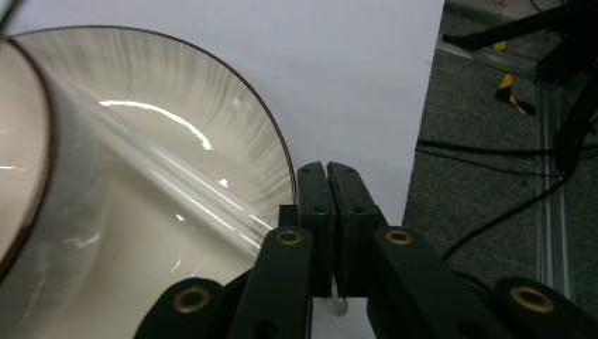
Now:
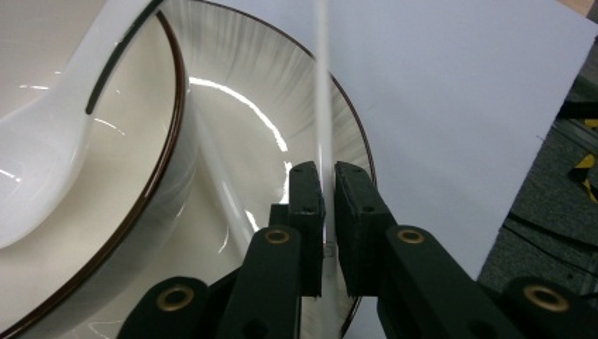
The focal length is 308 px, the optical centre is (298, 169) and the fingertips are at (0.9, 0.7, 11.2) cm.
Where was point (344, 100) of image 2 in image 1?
[237, 78]
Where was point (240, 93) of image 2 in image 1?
[145, 103]
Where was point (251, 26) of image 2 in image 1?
[132, 37]
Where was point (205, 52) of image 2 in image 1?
[98, 75]
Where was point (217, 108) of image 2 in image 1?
[128, 121]
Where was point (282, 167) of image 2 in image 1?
[205, 154]
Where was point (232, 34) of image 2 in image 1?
[117, 50]
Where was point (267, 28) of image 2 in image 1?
[148, 35]
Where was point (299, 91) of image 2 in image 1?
[198, 83]
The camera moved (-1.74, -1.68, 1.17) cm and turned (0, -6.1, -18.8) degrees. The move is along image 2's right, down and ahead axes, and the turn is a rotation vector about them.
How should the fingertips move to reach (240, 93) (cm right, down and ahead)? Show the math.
Same point in image 1: (145, 103)
Lens distortion: small
Corrected for the turn = (145, 103) rotated by (0, 6.1, 18.8) degrees = (211, 67)
Shift in x = 211 - 240 = -29 px
Pixels from centre = 211 - 298 = -87 px
Depth = (focal length * move right - pixels from centre * move ahead) / shift = (308 * (-1.74) - (-87) * 1.17) / (-29) = (-535.92 - (-101.79)) / (-29) = -434.13 / (-29) = 15.0 cm
Right of the camera = (x - centre x) * depth / focal length = (240 - 298) * 15.0 / 308 = -2.8 cm
Down from the camera = (y - centre y) * depth / focal length = (93 - 169) * 15.0 / 308 = -3.7 cm
Offset = (right, down, depth) - fingertips = (-2.8, -3.7, 15.0) - (0.9, 0.7, 11.2) = (-3.7, -4.4, 3.8) cm
Between the fingers? no
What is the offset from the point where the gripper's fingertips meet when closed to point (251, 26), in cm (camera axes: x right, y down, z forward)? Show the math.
Same point in image 1: (132, 37)
Lens distortion: small, but the shift is too small to rely on once the turn is undone
Depth ≈ 13.7 cm
Right of the camera = (x - centre x) * depth / focal length = (251 - 298) * 13.7 / 308 = -2.1 cm
Down from the camera = (y - centre y) * depth / focal length = (26 - 169) * 13.7 / 308 = -6.4 cm
Offset = (right, down, depth) - fingertips = (-2.1, -6.4, 13.7) - (0.9, 0.7, 11.2) = (-3.0, -7.1, 2.5) cm
Between the fingers? no
